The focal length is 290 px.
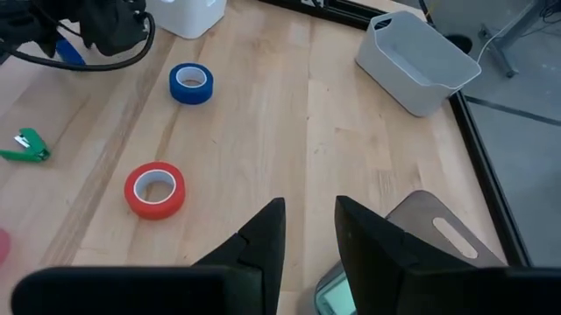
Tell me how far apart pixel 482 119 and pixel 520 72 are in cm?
102.8

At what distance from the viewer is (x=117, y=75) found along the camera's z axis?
0.404 m

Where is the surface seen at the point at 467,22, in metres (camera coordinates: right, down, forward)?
(1.893, -1.402, 2.867)

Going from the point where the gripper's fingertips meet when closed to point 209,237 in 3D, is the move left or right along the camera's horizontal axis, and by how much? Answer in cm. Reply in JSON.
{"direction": "left", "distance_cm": 9.2}

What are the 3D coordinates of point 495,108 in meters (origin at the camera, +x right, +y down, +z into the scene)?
(1.640, -0.396, 2.158)

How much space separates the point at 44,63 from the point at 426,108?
0.567 metres

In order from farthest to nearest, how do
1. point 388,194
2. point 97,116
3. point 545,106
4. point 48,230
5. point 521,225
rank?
point 545,106 > point 521,225 > point 388,194 > point 97,116 > point 48,230

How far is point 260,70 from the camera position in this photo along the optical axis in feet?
1.590

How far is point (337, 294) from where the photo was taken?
27.5 centimetres

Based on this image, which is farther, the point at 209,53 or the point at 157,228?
the point at 209,53

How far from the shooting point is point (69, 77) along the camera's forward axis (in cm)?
38.3

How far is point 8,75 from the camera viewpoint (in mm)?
362

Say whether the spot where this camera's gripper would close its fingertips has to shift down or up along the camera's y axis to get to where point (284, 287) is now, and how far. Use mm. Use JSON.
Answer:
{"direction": "down", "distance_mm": 120}

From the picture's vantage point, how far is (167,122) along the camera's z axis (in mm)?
384

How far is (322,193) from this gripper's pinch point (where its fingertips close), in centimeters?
27.8

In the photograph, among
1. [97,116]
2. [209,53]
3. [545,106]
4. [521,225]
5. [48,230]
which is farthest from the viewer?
[545,106]

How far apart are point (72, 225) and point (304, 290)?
25.3 cm

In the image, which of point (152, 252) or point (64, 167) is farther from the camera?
point (64, 167)

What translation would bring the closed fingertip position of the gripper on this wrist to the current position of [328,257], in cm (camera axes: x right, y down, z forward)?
(4.4, 9.8, 22.7)

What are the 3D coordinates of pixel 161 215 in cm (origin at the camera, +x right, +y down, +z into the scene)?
(-12.9, 6.1, 30.5)

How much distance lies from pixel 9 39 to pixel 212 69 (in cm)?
23.8

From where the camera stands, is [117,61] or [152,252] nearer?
[152,252]

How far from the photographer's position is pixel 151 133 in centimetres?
36.8

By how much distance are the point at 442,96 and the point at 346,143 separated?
19.3 centimetres

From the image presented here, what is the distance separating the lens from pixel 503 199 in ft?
1.418

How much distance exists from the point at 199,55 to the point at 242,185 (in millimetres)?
247

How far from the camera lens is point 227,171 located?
36.6 centimetres
